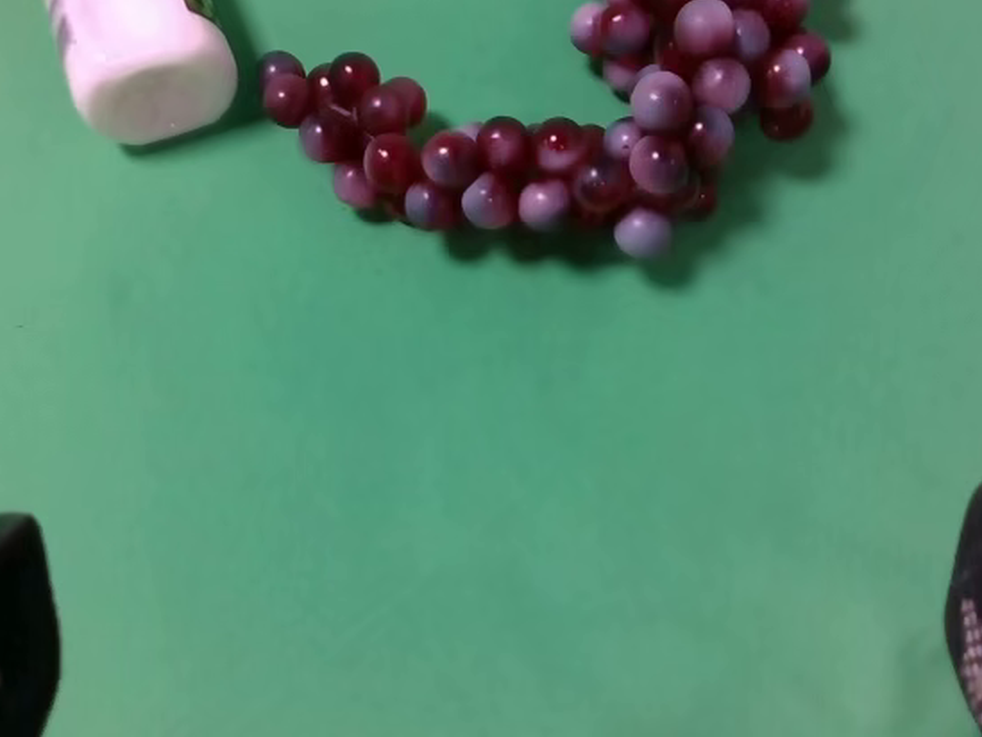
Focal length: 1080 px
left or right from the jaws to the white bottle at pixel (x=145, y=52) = Left
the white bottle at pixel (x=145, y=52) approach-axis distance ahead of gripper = 22.2 cm
